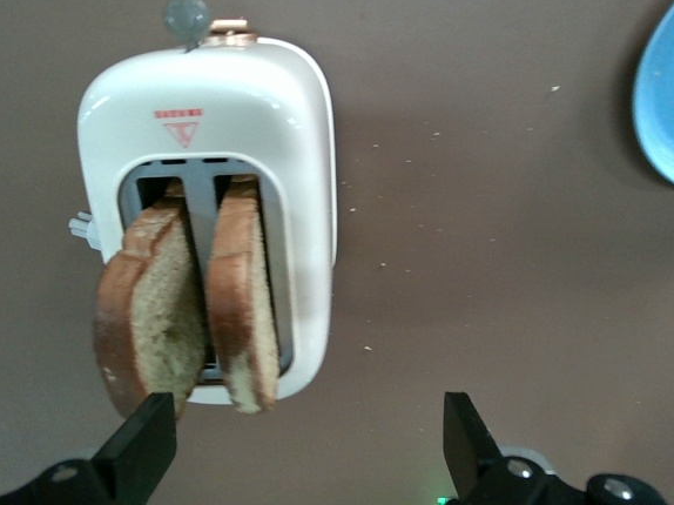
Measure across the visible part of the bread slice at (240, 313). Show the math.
Physical size: about 11.2 cm
Opposite edges: (225, 194), (253, 412)
Size in pixels = sqrt((253 - 225)^2 + (412 - 194)^2) = 220 px
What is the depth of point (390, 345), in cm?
48.4
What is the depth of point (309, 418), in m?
0.53
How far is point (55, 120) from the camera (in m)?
0.38
